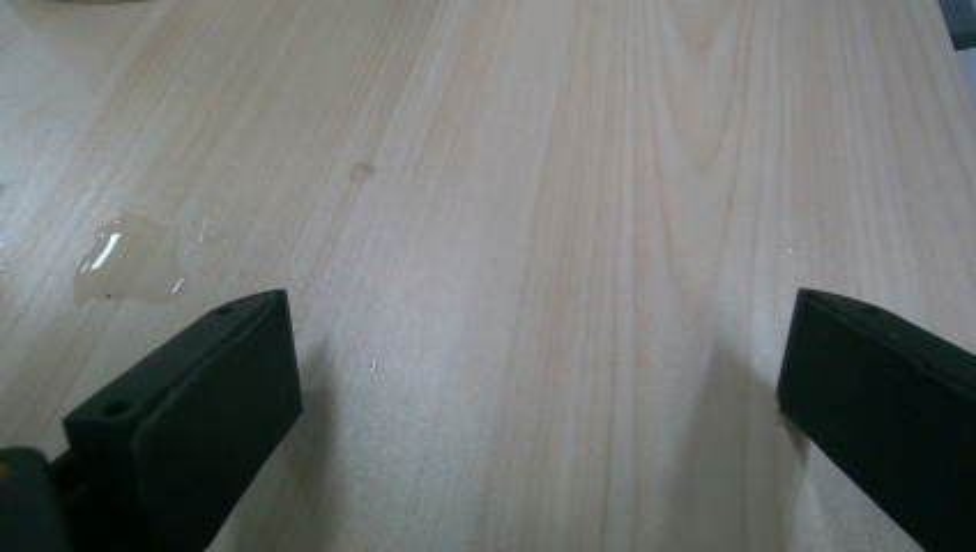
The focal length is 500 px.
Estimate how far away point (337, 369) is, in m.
0.099
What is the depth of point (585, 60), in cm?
13.8
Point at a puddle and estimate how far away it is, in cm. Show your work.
Position in the image: (125, 254)
Edges: (85, 259), (177, 256)
Size in pixels = sqrt((177 - 85)**2 + (259 - 256)**2) = 92 px
Real size ~ 2.0 cm
Distance = focal length * real size / size in pixels = 500 * 2.0 / 92 = 10.9 cm
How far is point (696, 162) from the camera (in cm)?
12.2
